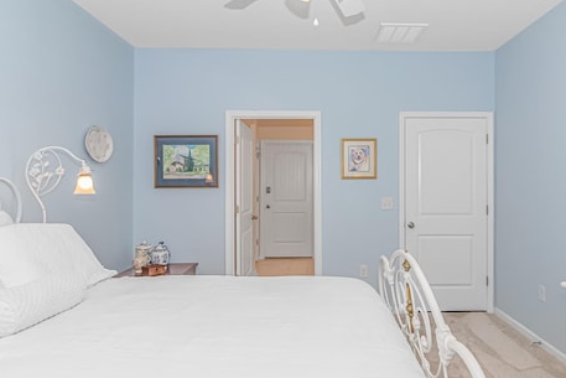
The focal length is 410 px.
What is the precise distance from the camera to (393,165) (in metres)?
3.93

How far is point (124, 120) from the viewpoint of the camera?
3836 millimetres

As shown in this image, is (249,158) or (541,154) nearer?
(541,154)

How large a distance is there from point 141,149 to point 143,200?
48cm

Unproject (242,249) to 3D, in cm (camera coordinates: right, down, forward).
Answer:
(-41, 62, 433)

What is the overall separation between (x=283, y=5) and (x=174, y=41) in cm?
130

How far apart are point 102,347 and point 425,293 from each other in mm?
1164

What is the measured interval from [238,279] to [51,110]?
1661 millimetres

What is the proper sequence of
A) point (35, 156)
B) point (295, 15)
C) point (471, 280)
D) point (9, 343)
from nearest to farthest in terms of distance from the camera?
point (9, 343) → point (35, 156) → point (295, 15) → point (471, 280)

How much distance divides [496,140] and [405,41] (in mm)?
1324

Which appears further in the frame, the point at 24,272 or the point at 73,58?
the point at 73,58

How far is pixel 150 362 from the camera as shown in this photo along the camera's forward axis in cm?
128

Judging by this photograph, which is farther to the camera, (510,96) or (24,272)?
(510,96)

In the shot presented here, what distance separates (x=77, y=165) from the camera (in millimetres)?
3132

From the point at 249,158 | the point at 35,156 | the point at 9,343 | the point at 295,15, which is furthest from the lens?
the point at 249,158

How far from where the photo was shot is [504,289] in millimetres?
3660

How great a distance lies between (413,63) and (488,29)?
0.79m

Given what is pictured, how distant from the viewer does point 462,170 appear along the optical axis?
3.90 m

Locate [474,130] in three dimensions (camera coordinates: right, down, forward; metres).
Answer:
(1.89, -0.57, 3.86)

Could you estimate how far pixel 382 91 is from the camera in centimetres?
390

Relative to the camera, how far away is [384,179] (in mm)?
3948

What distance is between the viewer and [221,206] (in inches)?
159

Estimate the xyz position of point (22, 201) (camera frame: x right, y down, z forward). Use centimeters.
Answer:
(-150, 7, 254)
